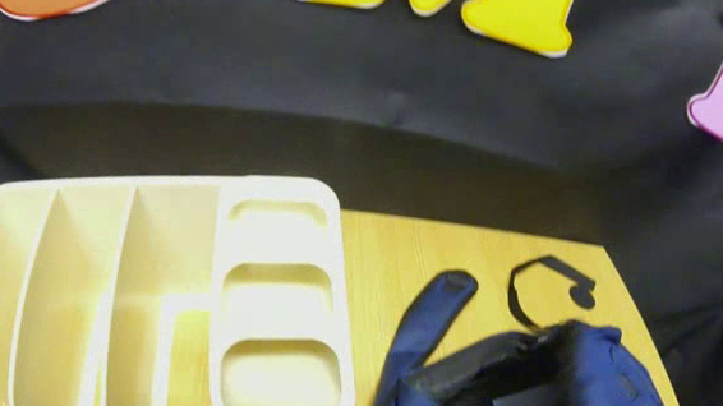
**Question:** Please tell me the depth of the spot at (694, 310) as seen from the camera.
**Answer:** It's roughly 472 mm from the lens.

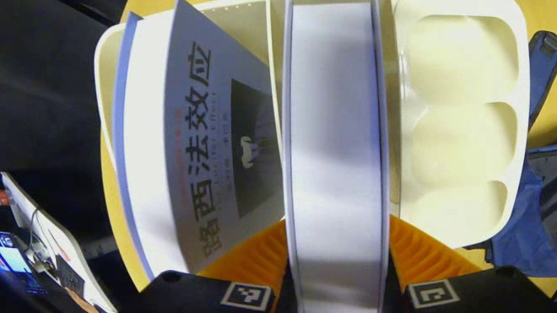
**Question:** Please tell me the depth of the bookshelf at (462, 117) as seen from the camera.
**Answer:** It's roughly 131 mm from the lens.

